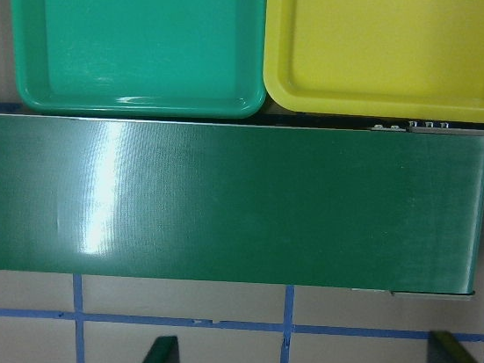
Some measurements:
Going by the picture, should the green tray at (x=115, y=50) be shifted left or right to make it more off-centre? Left.
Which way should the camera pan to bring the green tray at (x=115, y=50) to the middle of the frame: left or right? Left.
